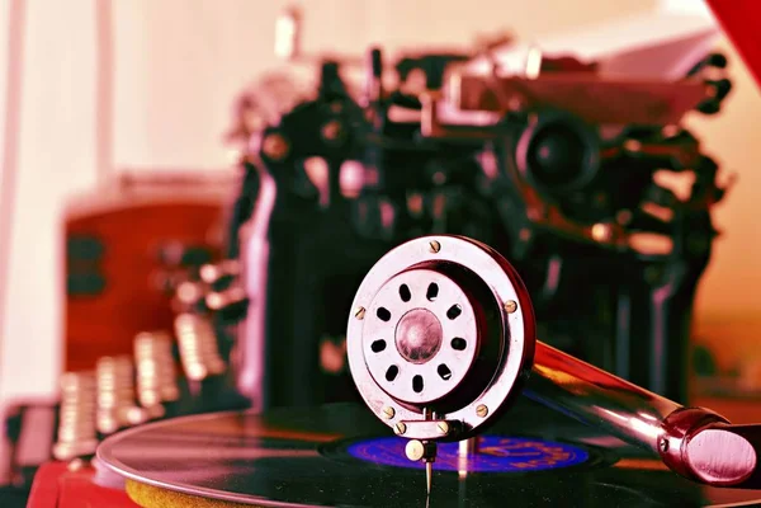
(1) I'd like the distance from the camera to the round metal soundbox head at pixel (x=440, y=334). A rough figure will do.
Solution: 483 mm
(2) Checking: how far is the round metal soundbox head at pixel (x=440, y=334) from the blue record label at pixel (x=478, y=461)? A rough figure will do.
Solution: 89 mm
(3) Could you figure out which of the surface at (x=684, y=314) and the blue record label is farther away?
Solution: the surface at (x=684, y=314)
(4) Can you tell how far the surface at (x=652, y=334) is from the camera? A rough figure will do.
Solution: 746 mm
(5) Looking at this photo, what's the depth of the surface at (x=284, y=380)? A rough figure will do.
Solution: 764 mm
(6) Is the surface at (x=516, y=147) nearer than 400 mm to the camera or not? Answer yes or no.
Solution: no
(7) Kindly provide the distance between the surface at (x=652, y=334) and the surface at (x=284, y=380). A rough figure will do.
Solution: 156 mm
